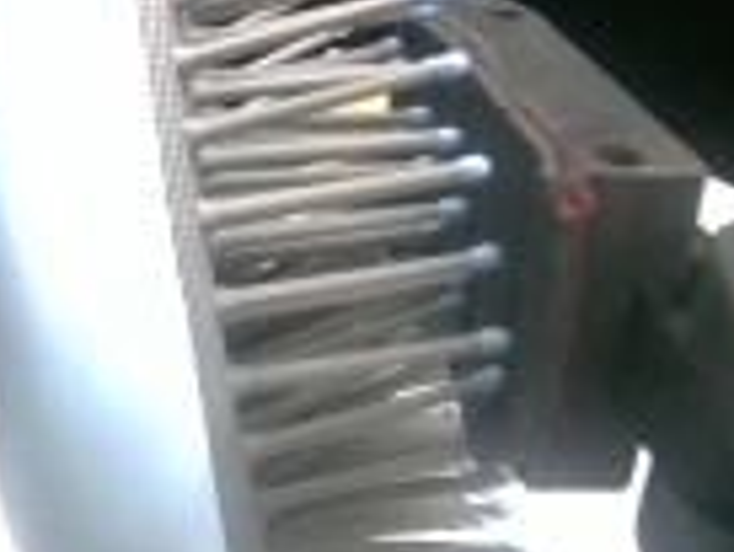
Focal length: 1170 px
the surface at (318, 543) z distance from camera - 4.1 in
measured depth of the surface at (377, 506) - 4.1 in
the surface at (415, 217) distance from viewpoint - 3.9 in
